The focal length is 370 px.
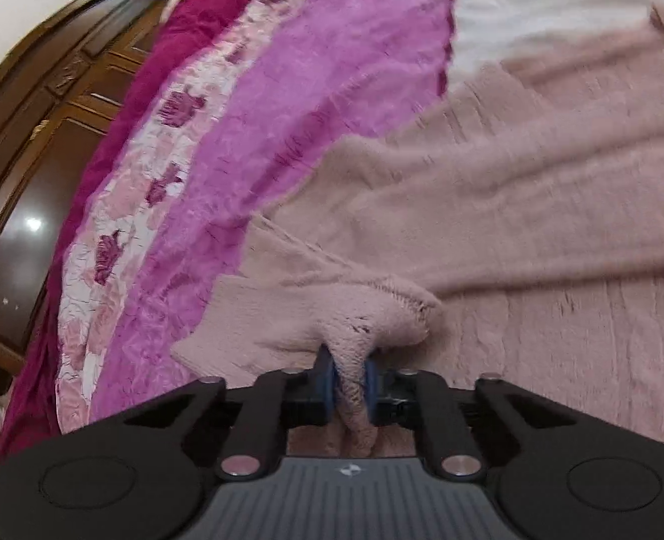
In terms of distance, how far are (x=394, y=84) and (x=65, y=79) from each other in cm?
123.7

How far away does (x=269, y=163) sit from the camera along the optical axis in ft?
1.120

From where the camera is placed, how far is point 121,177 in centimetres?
63.8

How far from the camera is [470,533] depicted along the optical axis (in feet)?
0.128

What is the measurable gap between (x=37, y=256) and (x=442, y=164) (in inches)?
39.88

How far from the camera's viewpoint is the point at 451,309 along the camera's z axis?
0.173 meters

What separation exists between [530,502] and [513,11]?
361mm

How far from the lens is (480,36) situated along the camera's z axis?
0.259 m

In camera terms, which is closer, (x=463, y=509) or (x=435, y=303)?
(x=463, y=509)

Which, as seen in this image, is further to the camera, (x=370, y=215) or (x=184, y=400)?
(x=370, y=215)

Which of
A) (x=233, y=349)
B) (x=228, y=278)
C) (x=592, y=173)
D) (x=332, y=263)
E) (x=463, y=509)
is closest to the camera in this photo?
(x=463, y=509)

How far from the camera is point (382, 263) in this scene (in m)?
0.215

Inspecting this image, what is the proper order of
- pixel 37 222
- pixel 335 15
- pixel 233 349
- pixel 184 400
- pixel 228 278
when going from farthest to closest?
pixel 37 222
pixel 335 15
pixel 228 278
pixel 233 349
pixel 184 400

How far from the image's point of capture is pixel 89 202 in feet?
2.041

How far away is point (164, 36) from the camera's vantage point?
0.821 m

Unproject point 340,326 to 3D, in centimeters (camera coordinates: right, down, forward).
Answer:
(0.3, 2.0, 13.3)

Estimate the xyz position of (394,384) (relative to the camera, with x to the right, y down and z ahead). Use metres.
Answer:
(0.017, 0.032, 0.100)

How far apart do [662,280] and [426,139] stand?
0.173 metres

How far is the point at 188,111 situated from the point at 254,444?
78.1 centimetres

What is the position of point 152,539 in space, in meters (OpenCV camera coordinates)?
(-0.025, 0.037, 0.037)

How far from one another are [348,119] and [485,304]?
0.225 meters

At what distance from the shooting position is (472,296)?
16.9 centimetres

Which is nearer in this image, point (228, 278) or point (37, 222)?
point (228, 278)
